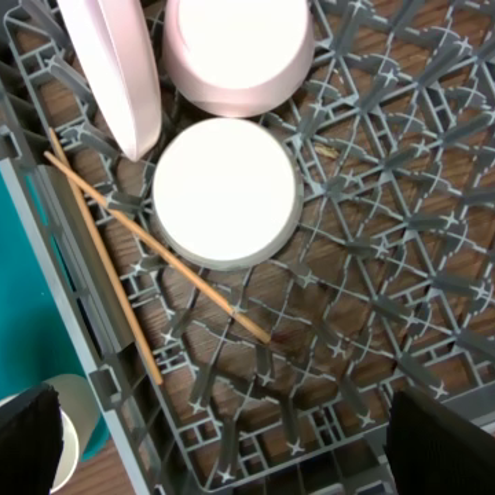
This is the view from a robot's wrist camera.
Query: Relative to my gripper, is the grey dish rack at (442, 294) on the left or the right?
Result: Right.
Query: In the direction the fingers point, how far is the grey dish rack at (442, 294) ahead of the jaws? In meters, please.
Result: ~0.251 meters.
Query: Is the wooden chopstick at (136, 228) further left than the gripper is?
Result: Yep.
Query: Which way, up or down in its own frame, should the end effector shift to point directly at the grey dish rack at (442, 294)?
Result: Down.
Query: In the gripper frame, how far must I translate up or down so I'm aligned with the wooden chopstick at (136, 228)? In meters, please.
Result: Down 0.067 meters.
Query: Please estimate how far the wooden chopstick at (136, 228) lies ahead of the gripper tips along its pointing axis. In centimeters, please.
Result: ~26.2 centimeters.
